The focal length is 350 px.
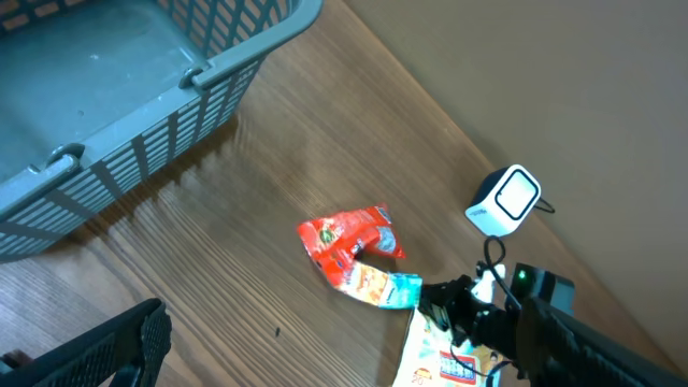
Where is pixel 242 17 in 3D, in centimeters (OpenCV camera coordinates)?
(-12.3, -21.2, 41.7)

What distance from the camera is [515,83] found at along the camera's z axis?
621mm

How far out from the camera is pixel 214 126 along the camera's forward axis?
0.485 m

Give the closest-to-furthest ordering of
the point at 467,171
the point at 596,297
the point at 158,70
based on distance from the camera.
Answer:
the point at 158,70, the point at 467,171, the point at 596,297

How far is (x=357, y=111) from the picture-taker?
2.136 ft

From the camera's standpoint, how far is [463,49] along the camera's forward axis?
2.082 ft

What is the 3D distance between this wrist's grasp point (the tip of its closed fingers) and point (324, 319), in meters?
0.464

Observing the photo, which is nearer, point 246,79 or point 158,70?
point 246,79

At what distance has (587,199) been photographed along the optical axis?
27.21 inches

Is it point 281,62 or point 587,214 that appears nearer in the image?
point 281,62

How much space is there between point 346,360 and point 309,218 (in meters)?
0.224

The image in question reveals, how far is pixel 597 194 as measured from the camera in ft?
2.194

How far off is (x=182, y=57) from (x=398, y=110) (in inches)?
15.39

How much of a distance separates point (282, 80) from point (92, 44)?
269mm

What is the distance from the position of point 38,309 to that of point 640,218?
37.30 inches

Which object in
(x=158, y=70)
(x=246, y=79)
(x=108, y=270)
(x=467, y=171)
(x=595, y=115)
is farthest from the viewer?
(x=467, y=171)

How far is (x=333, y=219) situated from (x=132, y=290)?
0.287m

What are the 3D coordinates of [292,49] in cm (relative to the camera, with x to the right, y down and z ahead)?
(-9.3, -26.0, 62.8)

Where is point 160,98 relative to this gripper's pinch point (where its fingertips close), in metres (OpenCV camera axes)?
(-0.126, -0.100, 0.145)

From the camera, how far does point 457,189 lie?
2.299 feet

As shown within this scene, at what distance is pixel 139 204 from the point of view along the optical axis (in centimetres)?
46.7

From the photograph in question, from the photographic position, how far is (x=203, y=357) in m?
0.456

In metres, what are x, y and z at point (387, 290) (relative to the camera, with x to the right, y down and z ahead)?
(0.068, 0.153, 0.552)

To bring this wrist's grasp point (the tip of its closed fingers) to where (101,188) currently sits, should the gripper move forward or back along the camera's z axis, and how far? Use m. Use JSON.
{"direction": "forward", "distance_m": 0.244}

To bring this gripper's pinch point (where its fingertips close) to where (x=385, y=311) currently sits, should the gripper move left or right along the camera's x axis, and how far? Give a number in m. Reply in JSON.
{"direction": "right", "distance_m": 0.068}

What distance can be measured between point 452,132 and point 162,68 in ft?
1.783

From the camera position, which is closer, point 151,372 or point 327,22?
point 151,372
